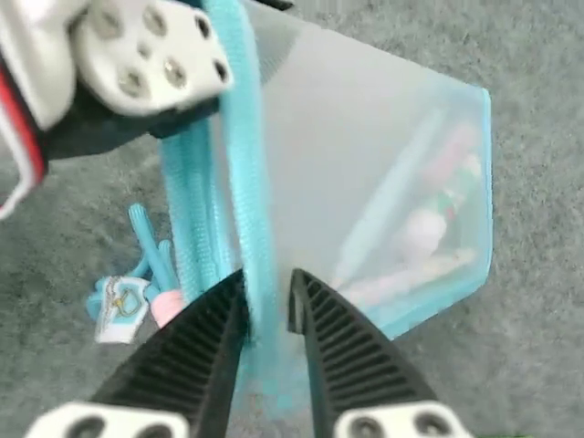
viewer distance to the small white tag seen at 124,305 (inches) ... 8.7
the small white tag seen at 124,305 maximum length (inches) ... 1.4
